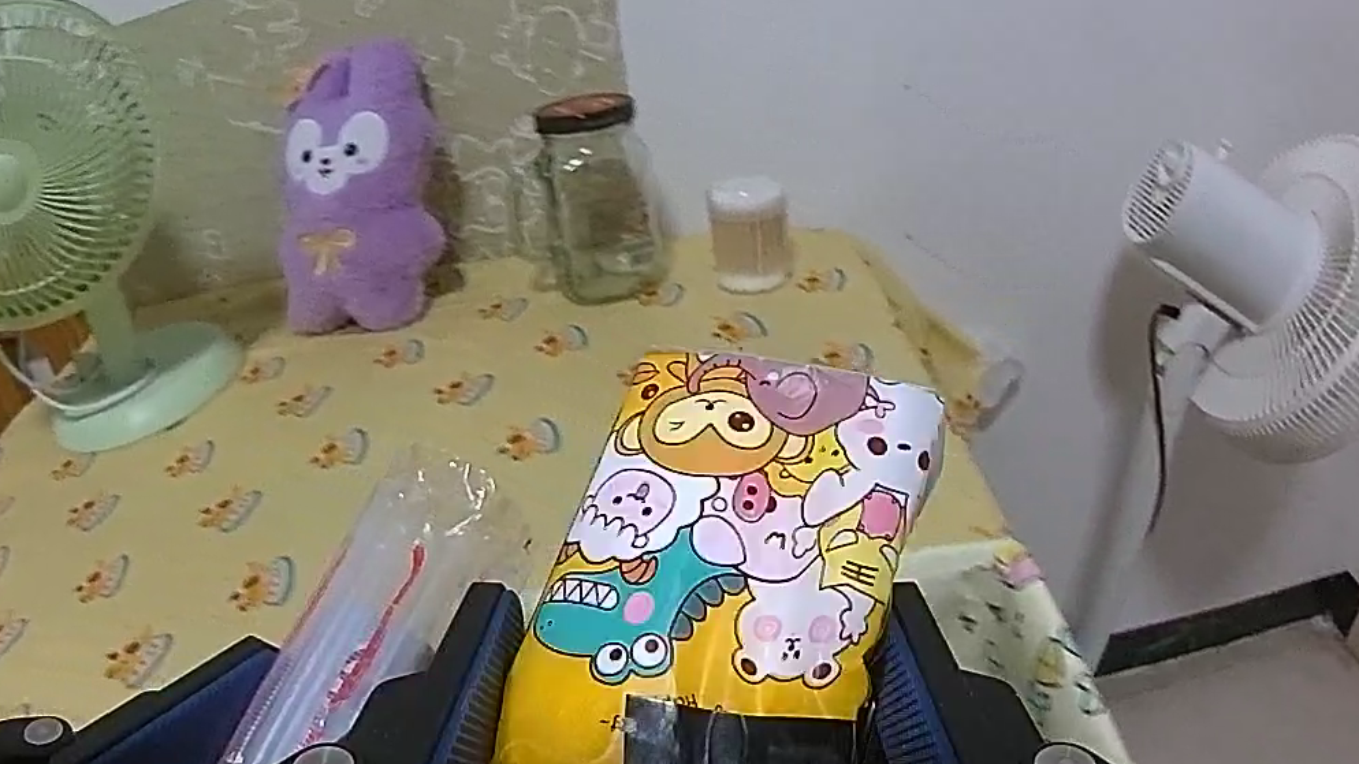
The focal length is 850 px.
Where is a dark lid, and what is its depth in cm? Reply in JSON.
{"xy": [585, 114], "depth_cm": 53.5}
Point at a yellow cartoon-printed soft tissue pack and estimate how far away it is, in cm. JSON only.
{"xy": [738, 570], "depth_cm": 10.8}
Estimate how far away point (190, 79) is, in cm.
59.7
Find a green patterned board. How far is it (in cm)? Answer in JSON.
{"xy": [480, 26], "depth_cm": 60.5}
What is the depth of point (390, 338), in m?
0.587
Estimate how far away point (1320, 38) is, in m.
0.610
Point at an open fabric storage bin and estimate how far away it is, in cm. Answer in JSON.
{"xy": [1027, 640], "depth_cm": 19.2}
